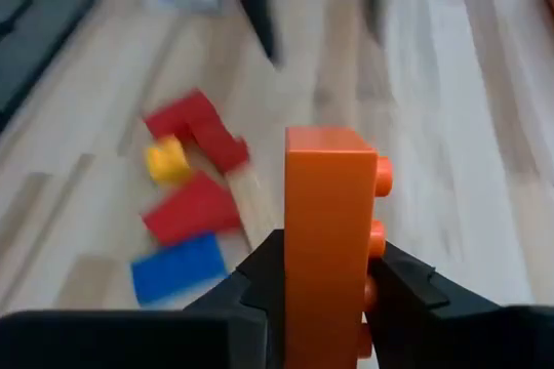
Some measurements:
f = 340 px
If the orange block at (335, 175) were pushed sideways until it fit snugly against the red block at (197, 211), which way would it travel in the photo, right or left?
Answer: Left.
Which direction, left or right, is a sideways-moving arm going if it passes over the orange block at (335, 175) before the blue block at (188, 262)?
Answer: Left.
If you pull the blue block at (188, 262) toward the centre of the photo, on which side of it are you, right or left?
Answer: Right.
